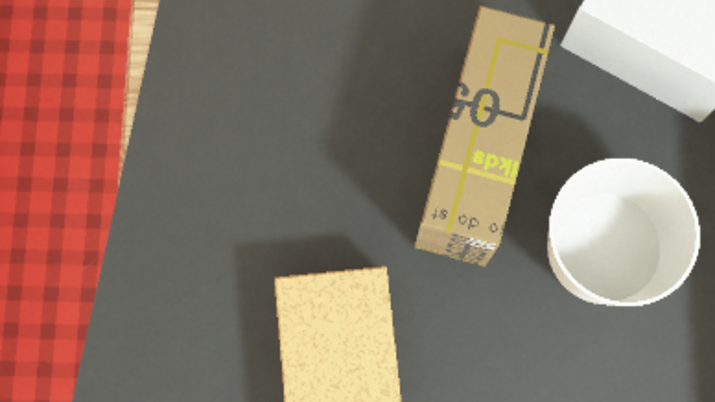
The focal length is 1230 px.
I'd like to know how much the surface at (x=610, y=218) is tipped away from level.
0 degrees
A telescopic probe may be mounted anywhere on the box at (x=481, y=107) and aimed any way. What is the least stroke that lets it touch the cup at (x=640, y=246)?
0.6in
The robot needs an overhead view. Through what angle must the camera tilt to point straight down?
11 degrees
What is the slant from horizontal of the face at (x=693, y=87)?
90 degrees
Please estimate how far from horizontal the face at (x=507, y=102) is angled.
0 degrees
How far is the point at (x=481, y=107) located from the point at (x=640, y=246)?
3.6in
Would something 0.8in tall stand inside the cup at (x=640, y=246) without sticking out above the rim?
Yes
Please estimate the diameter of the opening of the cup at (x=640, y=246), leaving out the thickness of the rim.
2.0in
